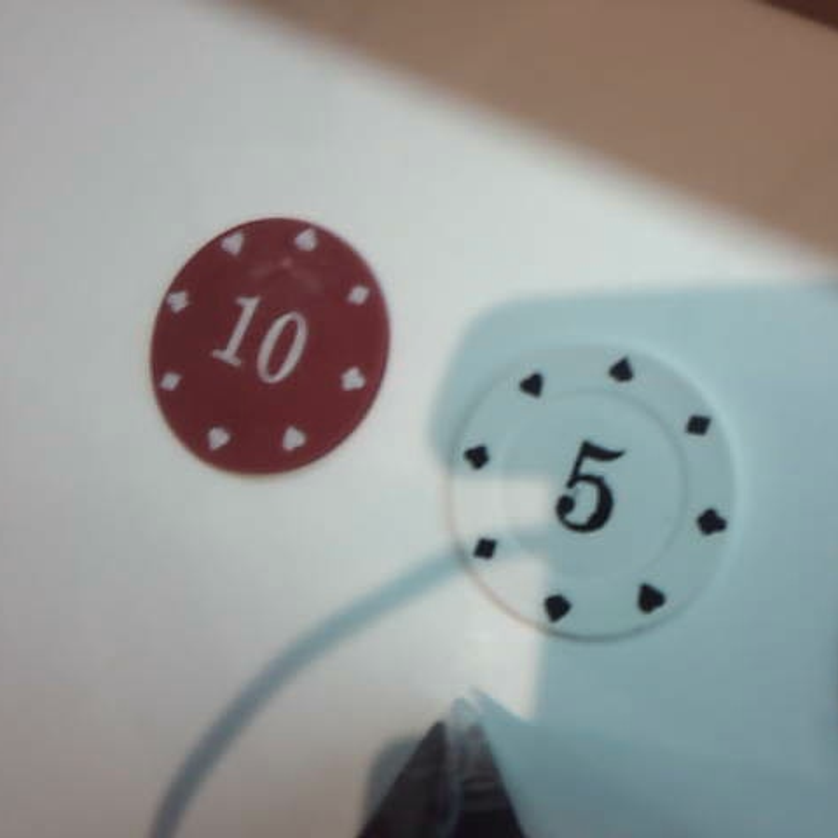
Operator: In order to align with the rectangular box located at (800, 142), should the arm translate left or right?
Robot: right
Operator: By how much should the gripper move forward to bring its tips level with the rectangular box located at (800, 142)?
Robot: 48 mm
